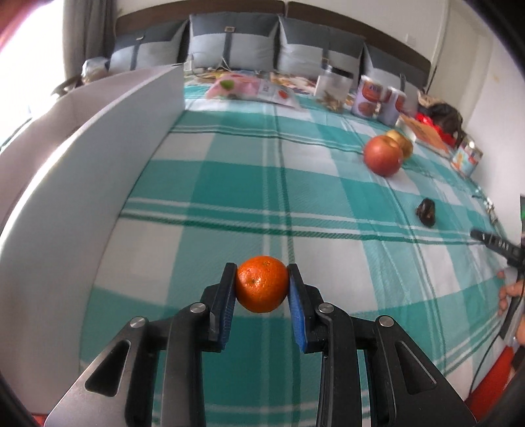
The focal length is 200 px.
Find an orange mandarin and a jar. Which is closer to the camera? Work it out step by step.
Orange mandarin: at (262, 283), depth ≈ 10.1 cm
Jar: at (331, 87), depth ≈ 40.7 cm
Depths: 10.1 < 40.7
Closer to the camera: orange mandarin
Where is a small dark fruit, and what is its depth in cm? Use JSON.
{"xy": [427, 212], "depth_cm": 21.5}
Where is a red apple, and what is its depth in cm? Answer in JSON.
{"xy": [383, 155], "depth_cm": 25.4}
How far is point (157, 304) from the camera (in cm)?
13.2
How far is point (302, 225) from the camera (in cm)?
19.9
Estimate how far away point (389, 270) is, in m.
0.17
